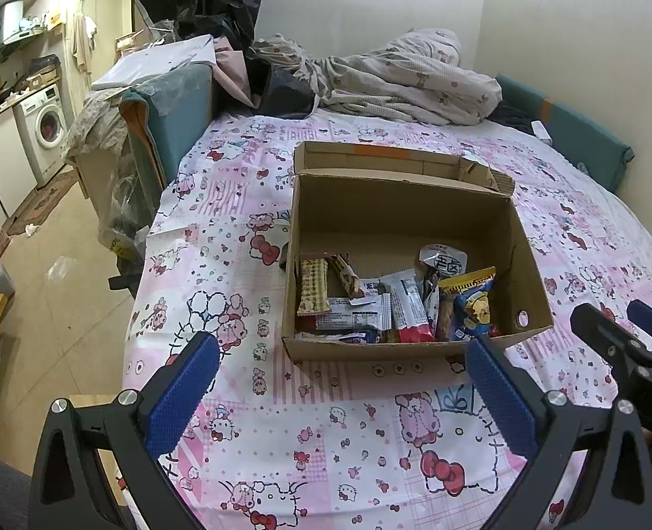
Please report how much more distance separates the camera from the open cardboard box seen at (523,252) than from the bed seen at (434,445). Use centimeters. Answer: ~5.7 centimetres
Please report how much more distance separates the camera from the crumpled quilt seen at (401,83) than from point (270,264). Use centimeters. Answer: ~48.8 centimetres
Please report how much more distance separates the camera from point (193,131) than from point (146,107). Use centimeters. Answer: ~25.4 centimetres
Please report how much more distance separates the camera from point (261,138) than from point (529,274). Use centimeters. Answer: ~42.0 centimetres
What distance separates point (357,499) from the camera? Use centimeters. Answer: ~19.8 centimetres
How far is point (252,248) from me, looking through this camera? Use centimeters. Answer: ~41.6 centimetres
